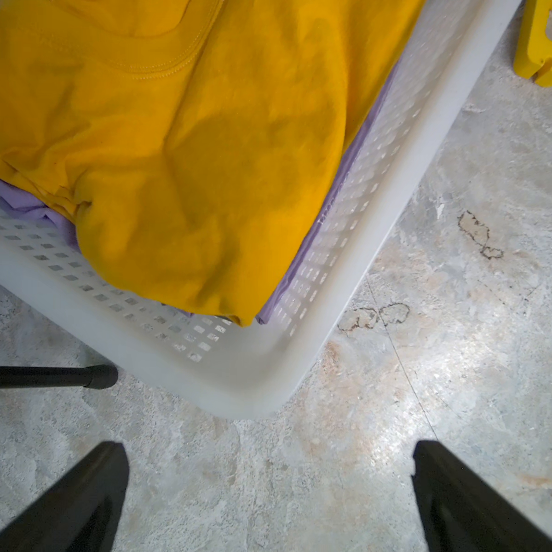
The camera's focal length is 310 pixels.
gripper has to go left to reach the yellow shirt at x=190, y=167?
yep
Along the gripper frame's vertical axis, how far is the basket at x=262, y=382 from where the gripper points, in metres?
For the arm to point straight at the basket at x=262, y=382, its up/down shift in gripper coordinates is 0.024 metres down.
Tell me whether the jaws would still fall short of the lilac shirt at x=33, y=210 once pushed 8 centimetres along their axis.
yep
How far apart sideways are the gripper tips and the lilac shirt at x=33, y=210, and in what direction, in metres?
To line the gripper up with the lilac shirt at x=33, y=210, it needs to move 0.147 metres left.
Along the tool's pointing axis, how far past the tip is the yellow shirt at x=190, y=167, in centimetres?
The forward offset of the yellow shirt at x=190, y=167 from the gripper's fingertips along the gripper's axis is 12.9 centimetres.
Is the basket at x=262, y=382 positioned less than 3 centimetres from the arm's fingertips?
nope
